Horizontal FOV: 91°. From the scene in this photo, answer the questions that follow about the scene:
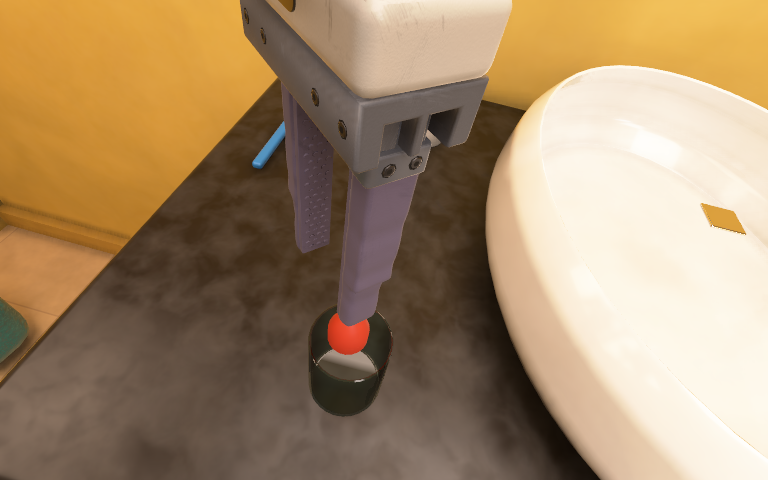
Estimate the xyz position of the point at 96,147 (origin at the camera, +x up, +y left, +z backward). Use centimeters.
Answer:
(29.5, 91.6, -120.5)

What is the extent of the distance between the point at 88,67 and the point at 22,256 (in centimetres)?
106.1

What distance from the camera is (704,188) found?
67.2 cm

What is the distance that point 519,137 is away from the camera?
0.475 m

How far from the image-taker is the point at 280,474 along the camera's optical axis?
33.0 centimetres

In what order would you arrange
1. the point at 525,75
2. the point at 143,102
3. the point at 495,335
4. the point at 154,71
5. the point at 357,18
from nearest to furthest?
1. the point at 357,18
2. the point at 495,335
3. the point at 525,75
4. the point at 154,71
5. the point at 143,102

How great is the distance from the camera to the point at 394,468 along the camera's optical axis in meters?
0.345

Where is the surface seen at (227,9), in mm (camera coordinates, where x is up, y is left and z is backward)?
(482, 327, -791)

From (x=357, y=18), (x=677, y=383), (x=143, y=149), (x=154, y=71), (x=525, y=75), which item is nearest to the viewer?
(x=357, y=18)

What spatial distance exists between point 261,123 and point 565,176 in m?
0.527

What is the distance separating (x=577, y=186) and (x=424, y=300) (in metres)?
0.360

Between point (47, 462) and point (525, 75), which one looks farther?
point (525, 75)

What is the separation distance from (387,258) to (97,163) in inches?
58.78

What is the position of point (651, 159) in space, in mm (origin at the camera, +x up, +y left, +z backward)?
(152, -504, -714)

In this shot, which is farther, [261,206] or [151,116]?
[151,116]

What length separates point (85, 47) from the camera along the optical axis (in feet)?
3.082

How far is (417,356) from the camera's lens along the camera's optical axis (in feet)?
1.368

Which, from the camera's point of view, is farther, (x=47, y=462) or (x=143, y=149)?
(x=143, y=149)

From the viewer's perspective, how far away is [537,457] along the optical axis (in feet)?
1.207

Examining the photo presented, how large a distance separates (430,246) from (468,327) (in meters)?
0.125

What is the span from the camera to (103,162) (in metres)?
1.253

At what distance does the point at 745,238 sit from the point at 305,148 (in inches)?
29.82

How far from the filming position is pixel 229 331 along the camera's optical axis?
40.6 centimetres
